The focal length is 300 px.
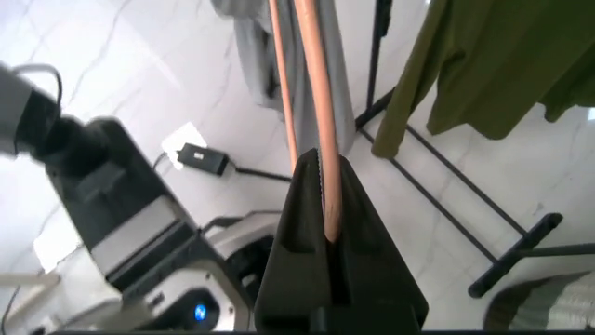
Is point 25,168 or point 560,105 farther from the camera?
point 25,168

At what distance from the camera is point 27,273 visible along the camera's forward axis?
4.064ft

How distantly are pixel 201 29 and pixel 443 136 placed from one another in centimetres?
127.8

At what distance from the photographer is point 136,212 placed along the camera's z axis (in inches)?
19.09

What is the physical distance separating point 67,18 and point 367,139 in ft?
5.95

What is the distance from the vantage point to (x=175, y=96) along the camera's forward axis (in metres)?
1.42

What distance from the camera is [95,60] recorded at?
155.6cm

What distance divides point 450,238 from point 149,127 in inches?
52.85

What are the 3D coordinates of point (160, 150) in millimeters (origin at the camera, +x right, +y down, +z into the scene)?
(-600, -74, 1337)

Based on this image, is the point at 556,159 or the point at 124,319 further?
the point at 556,159

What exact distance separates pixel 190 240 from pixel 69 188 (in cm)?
23.2

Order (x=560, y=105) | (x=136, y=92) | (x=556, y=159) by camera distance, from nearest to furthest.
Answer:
1. (x=560, y=105)
2. (x=556, y=159)
3. (x=136, y=92)

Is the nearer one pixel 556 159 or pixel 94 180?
pixel 94 180

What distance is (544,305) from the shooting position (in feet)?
2.33

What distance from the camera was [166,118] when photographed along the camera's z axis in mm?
1385

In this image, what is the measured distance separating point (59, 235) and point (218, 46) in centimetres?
112.2

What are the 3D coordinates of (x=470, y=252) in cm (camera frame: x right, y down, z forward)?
(61.5, 29.9, 103.5)

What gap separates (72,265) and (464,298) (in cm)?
149.8

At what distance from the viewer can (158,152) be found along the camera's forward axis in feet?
4.38

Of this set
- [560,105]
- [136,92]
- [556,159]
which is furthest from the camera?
[136,92]

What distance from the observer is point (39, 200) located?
1347mm

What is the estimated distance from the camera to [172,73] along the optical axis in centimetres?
146.8

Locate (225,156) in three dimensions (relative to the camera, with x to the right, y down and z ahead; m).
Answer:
(-0.286, -0.042, 1.241)
